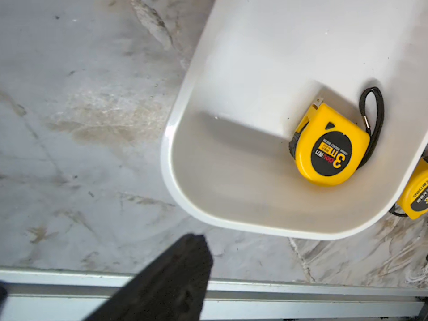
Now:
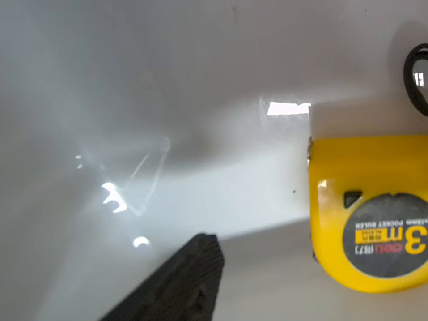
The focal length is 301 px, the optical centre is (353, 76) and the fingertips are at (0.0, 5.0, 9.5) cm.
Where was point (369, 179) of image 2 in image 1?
[338, 123]
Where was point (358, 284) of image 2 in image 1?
[305, 170]
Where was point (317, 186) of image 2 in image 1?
[319, 112]
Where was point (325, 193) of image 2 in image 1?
[321, 116]
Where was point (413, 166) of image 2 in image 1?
[353, 129]
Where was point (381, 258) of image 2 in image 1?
[322, 161]
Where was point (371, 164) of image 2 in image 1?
[340, 119]
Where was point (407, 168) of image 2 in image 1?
[351, 128]
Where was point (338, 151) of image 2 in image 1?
[328, 107]
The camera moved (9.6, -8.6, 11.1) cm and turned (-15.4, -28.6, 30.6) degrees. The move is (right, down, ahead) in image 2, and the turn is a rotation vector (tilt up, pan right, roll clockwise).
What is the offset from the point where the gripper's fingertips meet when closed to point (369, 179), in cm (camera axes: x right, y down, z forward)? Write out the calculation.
Same point in image 1: (338, 123)
Lens distortion: small
Corrected for the turn = (338, 123) rotated by (15.4, 28.6, -30.6) degrees = (498, 2)
Disparity in y = 2 - 179 = -177 px
Pixels from centre = 2 - 76 = -74 px
Depth = (focal length · move down - pixels from centre · move ahead) / disparity = (301 · (-8.6) - (-74) · 11.1) / (-177) = (-2588.6 - (-821.4)) / (-177) = -1767.2 / (-177) = 10.0 cm
Right of the camera ≈ 0.5 cm
Down from the camera ≈ 3.2 cm
Offset = (right, down, depth) - fingertips = (0.5, 3.2, 10.0) - (0.0, 5.0, 9.5) = (0.5, -1.8, 0.5) cm
Between the fingers? maybe
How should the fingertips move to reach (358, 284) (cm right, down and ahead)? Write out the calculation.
Same point in image 1: (305, 170)
Lens distortion: small
Corrected for the turn = (305, 170) rotated by (15.4, 28.6, -30.6) degrees = (488, 63)
Disparity in y = 63 - 284 = -221 px
Pixels from centre = 63 - 76 = -13 px
Depth = (focal length · move down - pixels from centre · move ahead) / disparity = (301 · (-8.6) - (-13) · 11.1) / (-221) = (-2588.6 - (-144.3)) / (-221) = -2444.3 / (-221) = 11.1 cm
Right of the camera ≈ 0.2 cm
Down from the camera ≈ 7.2 cm
Offset = (right, down, depth) - fingertips = (0.2, 7.2, 11.1) - (0.0, 5.0, 9.5) = (0.2, 2.2, 1.6) cm
Between the fingers? no
